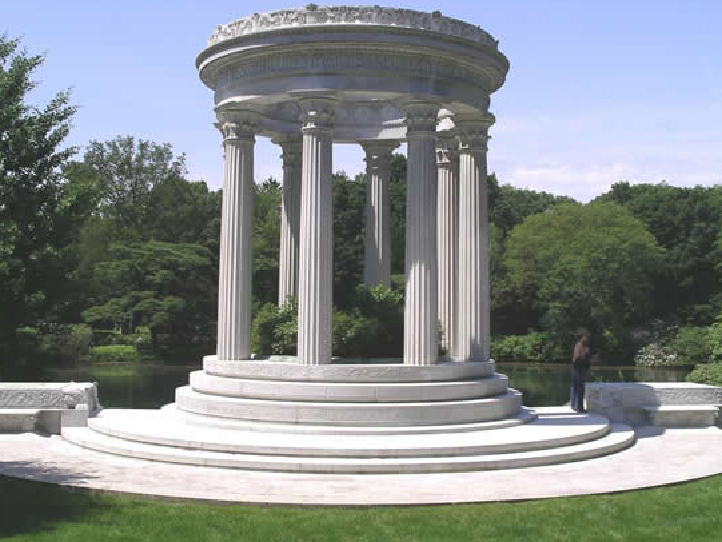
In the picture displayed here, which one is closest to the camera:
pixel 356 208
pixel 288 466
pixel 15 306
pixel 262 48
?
pixel 288 466

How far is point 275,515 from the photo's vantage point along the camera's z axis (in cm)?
1531

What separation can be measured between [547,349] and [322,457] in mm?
58216

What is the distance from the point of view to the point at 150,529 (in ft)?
46.9

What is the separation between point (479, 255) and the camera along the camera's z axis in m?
26.6

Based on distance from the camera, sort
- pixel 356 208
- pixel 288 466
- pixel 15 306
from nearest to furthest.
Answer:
pixel 288 466, pixel 15 306, pixel 356 208

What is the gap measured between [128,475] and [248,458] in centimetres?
268

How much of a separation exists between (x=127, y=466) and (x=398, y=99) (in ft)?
40.3

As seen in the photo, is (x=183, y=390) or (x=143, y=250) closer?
(x=183, y=390)

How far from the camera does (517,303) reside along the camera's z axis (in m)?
79.8

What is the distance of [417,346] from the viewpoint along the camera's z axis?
77.7 ft

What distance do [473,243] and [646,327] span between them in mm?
57650

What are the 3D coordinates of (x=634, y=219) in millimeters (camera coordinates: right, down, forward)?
(24954, -4690, 79079)

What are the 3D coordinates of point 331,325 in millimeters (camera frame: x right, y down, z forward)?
(-820, 1509, 24053)

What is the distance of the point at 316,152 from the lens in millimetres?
23464

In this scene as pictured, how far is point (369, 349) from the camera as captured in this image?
85.7 feet

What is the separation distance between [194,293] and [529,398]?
122 feet

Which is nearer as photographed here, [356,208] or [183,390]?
[183,390]

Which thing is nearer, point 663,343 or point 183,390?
point 183,390

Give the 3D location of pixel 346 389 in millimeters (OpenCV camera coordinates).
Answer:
(-380, 3055, 22296)

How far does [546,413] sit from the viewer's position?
87.6 ft

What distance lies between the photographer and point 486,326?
26590 mm

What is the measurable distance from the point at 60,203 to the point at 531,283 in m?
54.4
